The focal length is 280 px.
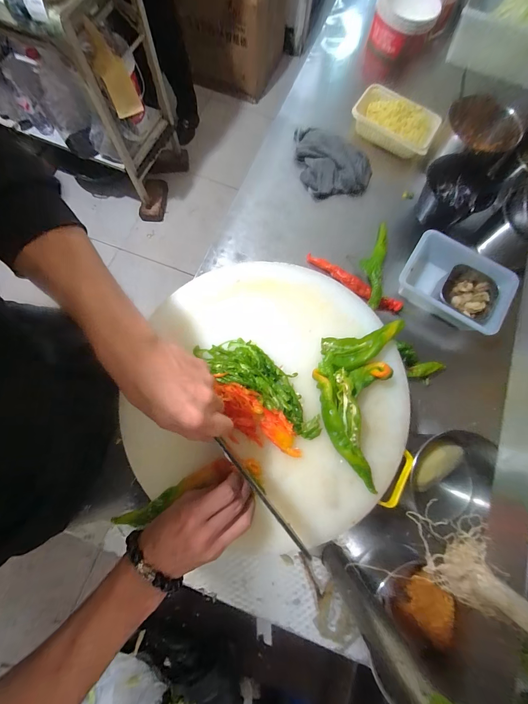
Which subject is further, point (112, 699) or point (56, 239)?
point (112, 699)

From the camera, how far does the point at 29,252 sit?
23.1 cm

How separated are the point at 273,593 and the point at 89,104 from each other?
1631 millimetres

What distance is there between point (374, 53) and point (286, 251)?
2.361ft

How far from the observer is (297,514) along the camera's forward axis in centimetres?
36.3

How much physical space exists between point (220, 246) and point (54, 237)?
390 mm

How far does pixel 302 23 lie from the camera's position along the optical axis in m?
1.892

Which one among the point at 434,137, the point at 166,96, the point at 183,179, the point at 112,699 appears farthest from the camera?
the point at 183,179

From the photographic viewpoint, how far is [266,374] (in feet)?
1.315

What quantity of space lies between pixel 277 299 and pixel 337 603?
0.498 metres

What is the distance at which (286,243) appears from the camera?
594 millimetres

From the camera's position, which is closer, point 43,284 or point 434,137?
point 43,284

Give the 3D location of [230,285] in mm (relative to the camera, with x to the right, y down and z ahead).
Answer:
(-54, -108, 447)

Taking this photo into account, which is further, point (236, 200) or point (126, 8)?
point (126, 8)

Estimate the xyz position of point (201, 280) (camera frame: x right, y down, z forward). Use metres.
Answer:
(-0.100, -0.115, 0.442)

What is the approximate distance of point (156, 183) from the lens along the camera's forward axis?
1531mm

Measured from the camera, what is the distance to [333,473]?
0.383 m

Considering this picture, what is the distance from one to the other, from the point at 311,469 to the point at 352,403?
0.108m

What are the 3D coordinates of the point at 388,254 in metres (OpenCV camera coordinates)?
(0.297, -0.231, 0.654)

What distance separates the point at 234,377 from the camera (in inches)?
15.49

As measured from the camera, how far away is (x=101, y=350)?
253 millimetres

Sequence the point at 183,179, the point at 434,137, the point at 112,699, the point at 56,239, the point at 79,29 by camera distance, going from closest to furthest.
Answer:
the point at 56,239
the point at 112,699
the point at 434,137
the point at 79,29
the point at 183,179

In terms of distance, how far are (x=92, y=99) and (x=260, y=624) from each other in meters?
1.720
